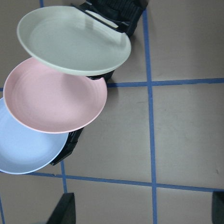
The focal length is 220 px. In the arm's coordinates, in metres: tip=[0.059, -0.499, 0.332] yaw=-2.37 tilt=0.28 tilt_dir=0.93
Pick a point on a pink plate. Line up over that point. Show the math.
Pink plate: pixel (53, 101)
Spot straight below the gripper: (175, 118)
Offset right in the image ≈ -0.240 m
Offset up in the image ≈ 0.044 m
Image right, in the arm's axes = (cos(yaw), sin(yaw)) = (cos(-2.37), sin(-2.37)) = (-0.717, -0.697)
Image up, in the arm's axes = (-sin(yaw), cos(yaw)) = (0.697, -0.717)
Move = offset right * image right + offset up * image up = -0.240 * (-0.717, -0.697) + 0.044 * (0.697, -0.717) = (0.203, 0.136) m
Target = tip + move = (0.059, -0.499) + (0.203, 0.136) = (0.262, -0.363) m
Distance to move = sqrt(0.203^2 + 0.136^2) = 0.244 m
Lined up already (within 0.02 m)? 0.244 >= 0.02, so no
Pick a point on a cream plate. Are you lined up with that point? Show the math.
Cream plate: pixel (72, 40)
Spot straight below the gripper: (175, 118)
Offset right in the image ≈ -0.183 m
Offset up in the image ≈ 0.159 m
Image right, in the arm's axes = (cos(yaw), sin(yaw)) = (cos(-2.37), sin(-2.37)) = (-0.717, -0.697)
Image up, in the arm's axes = (-sin(yaw), cos(yaw)) = (0.697, -0.717)
Move = offset right * image right + offset up * image up = -0.183 * (-0.717, -0.697) + 0.159 * (0.697, -0.717) = (0.242, 0.014) m
Target = tip + move = (0.059, -0.499) + (0.242, 0.014) = (0.301, -0.485) m
Distance to move = sqrt(0.242^2 + 0.014^2) = 0.242 m
Lined up (within 0.02 m)? 0.242 >= 0.02, so no
